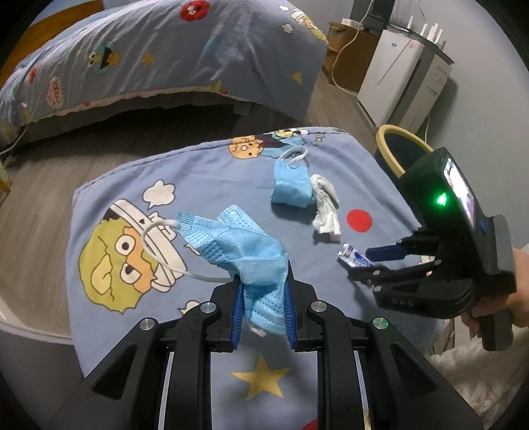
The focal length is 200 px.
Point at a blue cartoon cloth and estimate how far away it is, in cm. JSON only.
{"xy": [261, 51], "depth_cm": 36.9}
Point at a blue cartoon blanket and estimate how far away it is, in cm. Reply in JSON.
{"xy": [116, 285], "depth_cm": 17.2}
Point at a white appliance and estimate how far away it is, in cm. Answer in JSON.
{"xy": [408, 72], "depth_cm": 52.1}
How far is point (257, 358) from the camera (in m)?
0.163
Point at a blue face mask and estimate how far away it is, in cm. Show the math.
Location: (293, 190)
Endpoints: (274, 177), (309, 177)
Size in pixels = 309 - 274 = 35 px
Physical size ≈ 4.4 cm
Depth = focal length * physical size / size in pixels = 200 * 4.4 / 35 = 25.1 cm
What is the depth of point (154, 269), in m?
0.193
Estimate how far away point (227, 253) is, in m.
0.108
